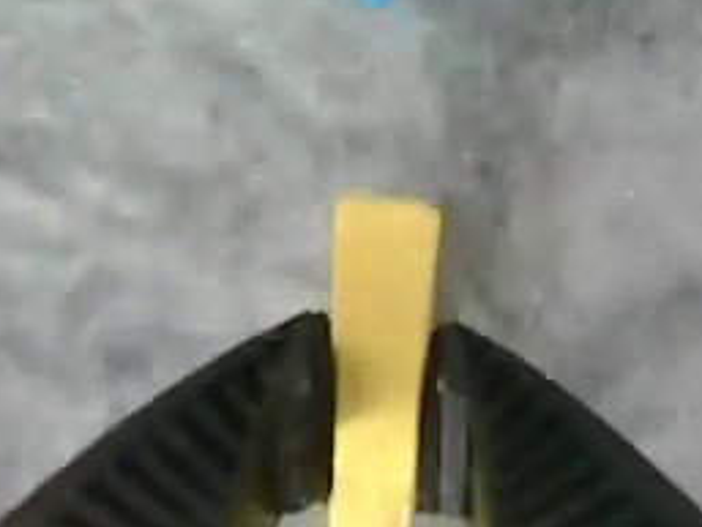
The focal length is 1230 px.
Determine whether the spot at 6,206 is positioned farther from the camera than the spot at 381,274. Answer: Yes
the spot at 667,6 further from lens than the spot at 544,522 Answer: Yes
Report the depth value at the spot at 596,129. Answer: About 160 mm.
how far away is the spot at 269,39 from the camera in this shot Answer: 160 mm from the camera.
